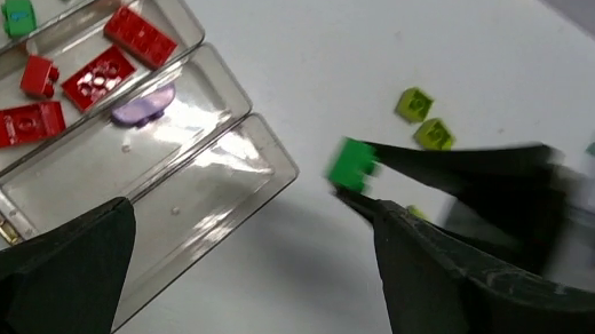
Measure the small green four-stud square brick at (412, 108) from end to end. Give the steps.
Physical size: about 4.1 cm
Edge pixels: (406, 120), (421, 91)
Apparent size = sqrt((421 - 406)^2 + (120 - 91)^2) = 33 px
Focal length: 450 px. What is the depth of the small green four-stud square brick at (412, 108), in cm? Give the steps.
Depth = focal length * physical size / apparent size = 450 * 4.1 / 33 = 55.9 cm
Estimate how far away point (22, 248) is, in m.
0.10
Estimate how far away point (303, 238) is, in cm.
50.7
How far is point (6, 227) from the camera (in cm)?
36.7
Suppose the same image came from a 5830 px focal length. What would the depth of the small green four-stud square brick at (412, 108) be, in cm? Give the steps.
Depth = focal length * physical size / apparent size = 5830 * 4.1 / 33 = 724.3 cm
